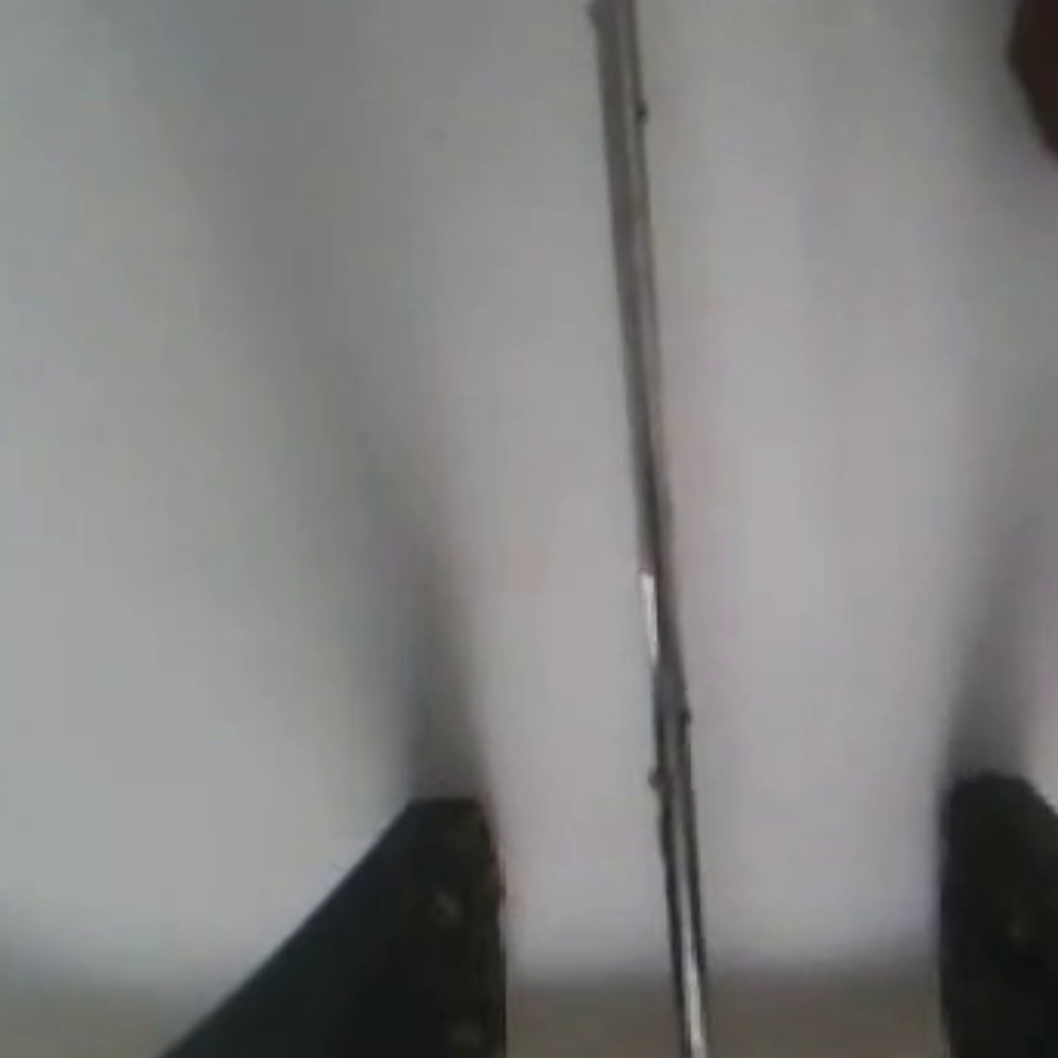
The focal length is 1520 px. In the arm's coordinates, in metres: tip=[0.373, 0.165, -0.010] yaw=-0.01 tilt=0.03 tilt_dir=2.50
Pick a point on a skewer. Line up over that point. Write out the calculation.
Skewer: at (652, 547)
Spot straight below the gripper: (714, 855)
Gap right in the picture ≈ -0.006 m
Gap up in the picture ≈ 0.028 m
Picture right, in the arm's axes = (cos(yaw), sin(yaw)) = (cos(-0.01), sin(-0.01)) = (1.000, -0.010)
Picture up, in the arm's axes = (-sin(yaw), cos(yaw)) = (0.010, 1.000)
Move = gap right × picture right + gap up × picture up = -0.006 × (1.000, -0.010) + 0.028 × (0.010, 1.000) = (-0.006, 0.028) m
New position = tip + move = (0.373, 0.165) + (-0.006, 0.028) = (0.367, 0.193) m
Length of the move = √((-0.006)² + 0.028²) = 0.029 m
Already lined up (within 0.02 m)? 0.029 ≥ 0.02, so no
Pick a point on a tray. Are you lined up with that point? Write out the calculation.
Tray: at (87, 266)
Spot straight below the gripper: (714, 855)
Gap right in the picture ≈ -0.048 m
Gap up in the picture ≈ 0.049 m
Picture right, in the arm's axes = (cos(yaw), sin(yaw)) = (cos(-0.01), sin(-0.01)) = (1.000, -0.010)
Picture up, in the arm's axes = (-sin(yaw), cos(yaw)) = (0.010, 1.000)
Move = gap right × picture right + gap up × picture up = -0.048 × (1.000, -0.010) + 0.049 × (0.010, 1.000) = (-0.048, 0.049) m
New position = tip + move = (0.373, 0.165) + (-0.048, 0.049) = (0.325, 0.214) m
Length of the move = √((-0.048)² + 0.049²) = 0.069 m
Lined up (within 0.02 m)? 0.069 ≥ 0.02, so no
